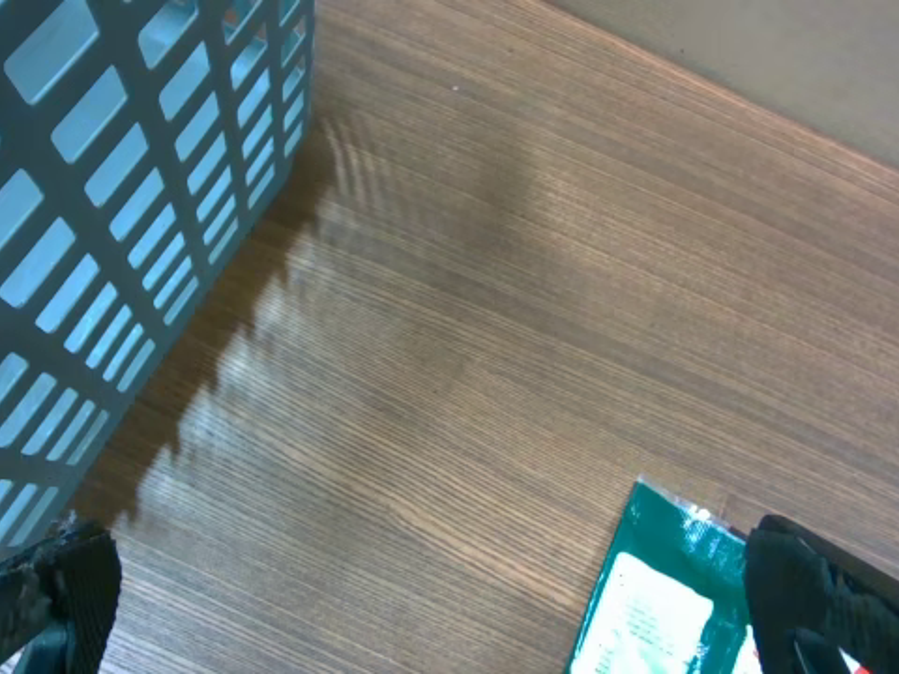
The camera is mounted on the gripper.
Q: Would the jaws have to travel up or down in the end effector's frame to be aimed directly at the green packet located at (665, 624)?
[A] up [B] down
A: [B]
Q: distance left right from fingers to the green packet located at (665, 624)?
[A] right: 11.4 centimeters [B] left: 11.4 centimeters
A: [A]
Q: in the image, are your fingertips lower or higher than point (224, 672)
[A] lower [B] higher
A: [B]
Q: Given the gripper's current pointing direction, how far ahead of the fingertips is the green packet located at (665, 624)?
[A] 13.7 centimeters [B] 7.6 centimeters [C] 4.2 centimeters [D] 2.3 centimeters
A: [A]
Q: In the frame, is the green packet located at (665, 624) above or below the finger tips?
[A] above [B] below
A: [B]
